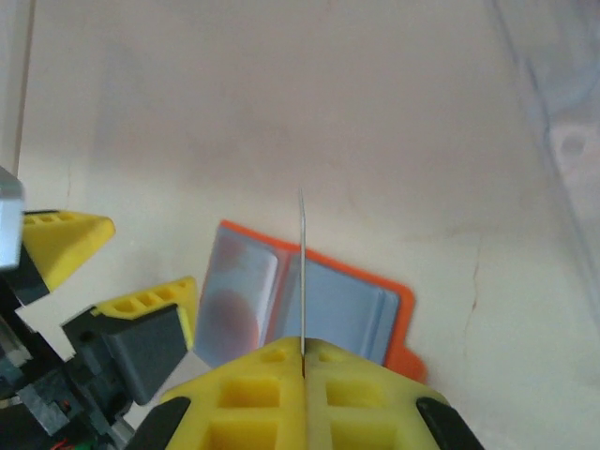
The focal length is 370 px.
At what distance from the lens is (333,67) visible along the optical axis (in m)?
0.218

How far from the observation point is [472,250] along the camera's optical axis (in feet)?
0.549

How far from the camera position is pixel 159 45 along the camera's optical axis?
0.335 metres

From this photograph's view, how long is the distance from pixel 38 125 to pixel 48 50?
10.4 cm

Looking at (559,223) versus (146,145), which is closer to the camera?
(559,223)

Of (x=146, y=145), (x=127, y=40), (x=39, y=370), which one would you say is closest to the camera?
(x=39, y=370)

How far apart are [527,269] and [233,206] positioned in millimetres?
184

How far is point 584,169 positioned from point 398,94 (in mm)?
91

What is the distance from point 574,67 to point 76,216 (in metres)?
0.302

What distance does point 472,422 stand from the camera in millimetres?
164

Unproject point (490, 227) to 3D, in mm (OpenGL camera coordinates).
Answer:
(86, -1, -163)

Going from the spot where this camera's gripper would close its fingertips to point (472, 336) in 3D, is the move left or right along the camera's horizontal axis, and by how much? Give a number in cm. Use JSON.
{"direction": "right", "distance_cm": 7.7}

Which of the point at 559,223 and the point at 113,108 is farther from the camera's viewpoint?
the point at 113,108

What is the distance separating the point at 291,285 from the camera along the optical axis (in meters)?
0.224

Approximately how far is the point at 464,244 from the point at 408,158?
0.051 m

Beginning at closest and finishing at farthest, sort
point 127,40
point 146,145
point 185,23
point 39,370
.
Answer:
point 39,370 < point 185,23 < point 146,145 < point 127,40

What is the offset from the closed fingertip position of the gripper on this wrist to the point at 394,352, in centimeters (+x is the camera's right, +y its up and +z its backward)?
(4.7, -3.1, -9.2)

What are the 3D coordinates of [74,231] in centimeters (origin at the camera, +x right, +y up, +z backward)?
(-15.8, -0.4, -25.7)

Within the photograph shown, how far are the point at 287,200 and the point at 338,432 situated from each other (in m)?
0.184

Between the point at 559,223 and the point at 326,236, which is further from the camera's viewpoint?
the point at 326,236

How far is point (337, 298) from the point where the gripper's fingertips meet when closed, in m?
0.113

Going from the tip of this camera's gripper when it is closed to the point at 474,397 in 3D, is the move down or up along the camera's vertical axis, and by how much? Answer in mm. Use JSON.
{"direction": "down", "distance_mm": 44}

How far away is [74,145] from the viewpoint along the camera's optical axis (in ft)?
1.438

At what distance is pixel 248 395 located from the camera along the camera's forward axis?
0.073 m

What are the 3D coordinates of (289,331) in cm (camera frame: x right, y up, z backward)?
(-0.5, -6.4, -22.3)

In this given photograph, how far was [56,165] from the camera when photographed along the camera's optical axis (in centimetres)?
47.0

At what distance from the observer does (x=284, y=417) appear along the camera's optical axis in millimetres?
59
